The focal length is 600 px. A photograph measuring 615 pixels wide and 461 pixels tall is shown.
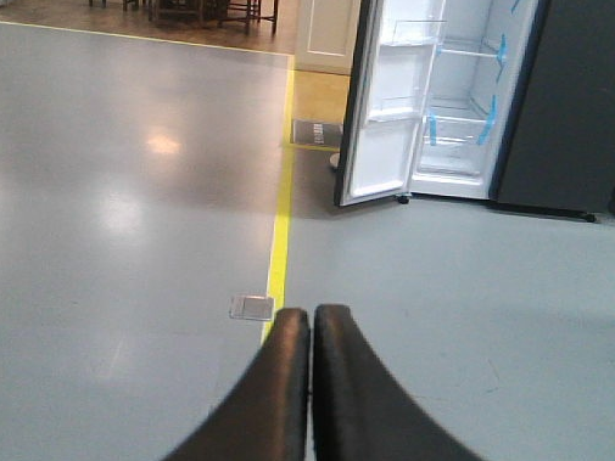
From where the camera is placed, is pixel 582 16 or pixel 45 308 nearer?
pixel 45 308

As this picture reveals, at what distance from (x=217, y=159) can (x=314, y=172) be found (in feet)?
1.48

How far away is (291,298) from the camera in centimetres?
179.0

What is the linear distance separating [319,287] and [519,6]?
1.41 m

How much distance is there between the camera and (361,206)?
2450mm

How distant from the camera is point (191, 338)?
62.01 inches

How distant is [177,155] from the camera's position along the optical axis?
8.995 feet

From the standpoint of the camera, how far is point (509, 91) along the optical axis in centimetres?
238.8

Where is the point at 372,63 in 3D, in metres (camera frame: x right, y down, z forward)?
(0.222, -0.575, 2.051)

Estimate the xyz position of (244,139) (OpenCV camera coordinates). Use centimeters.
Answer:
(-32.4, -46.5, 305.0)

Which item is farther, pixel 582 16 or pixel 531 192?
pixel 531 192

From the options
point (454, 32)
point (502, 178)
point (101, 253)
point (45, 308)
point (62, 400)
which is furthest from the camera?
point (454, 32)

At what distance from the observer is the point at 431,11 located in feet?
7.02

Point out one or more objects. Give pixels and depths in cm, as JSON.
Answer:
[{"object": "fridge", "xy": [599, 60], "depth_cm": 226.5}]

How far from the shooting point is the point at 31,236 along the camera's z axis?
1970 millimetres

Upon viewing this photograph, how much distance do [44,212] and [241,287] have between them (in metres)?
0.82

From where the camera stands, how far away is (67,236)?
199.3 cm

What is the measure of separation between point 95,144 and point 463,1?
70.32 inches
